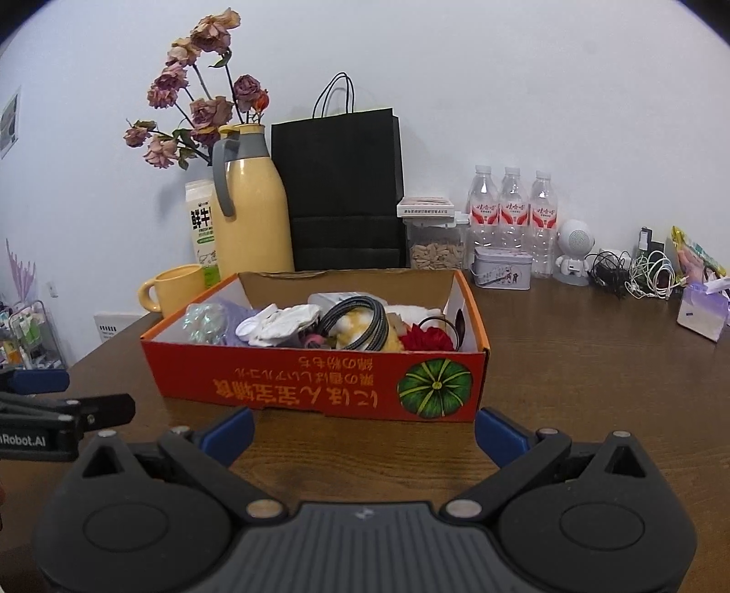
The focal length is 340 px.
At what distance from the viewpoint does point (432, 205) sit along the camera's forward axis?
528mm

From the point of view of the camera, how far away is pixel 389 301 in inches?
18.48

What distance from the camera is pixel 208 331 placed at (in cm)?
33.7

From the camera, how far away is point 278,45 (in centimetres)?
55.7

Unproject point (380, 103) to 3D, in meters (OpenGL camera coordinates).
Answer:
(0.030, 0.470, -0.594)

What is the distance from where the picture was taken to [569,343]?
0.383 m

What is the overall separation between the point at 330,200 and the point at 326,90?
0.276 m

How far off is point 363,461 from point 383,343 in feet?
0.349

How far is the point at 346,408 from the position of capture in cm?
28.1

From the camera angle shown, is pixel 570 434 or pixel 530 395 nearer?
pixel 570 434

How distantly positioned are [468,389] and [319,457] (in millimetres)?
127

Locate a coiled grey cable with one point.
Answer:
[361,319]

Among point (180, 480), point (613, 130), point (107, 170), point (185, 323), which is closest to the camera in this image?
point (180, 480)

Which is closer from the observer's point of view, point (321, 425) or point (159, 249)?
point (321, 425)

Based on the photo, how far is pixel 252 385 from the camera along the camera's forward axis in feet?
0.934

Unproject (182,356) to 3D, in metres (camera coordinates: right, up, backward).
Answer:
(-0.171, -0.026, -0.283)

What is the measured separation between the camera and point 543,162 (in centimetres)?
57.2

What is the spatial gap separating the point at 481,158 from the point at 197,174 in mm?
690
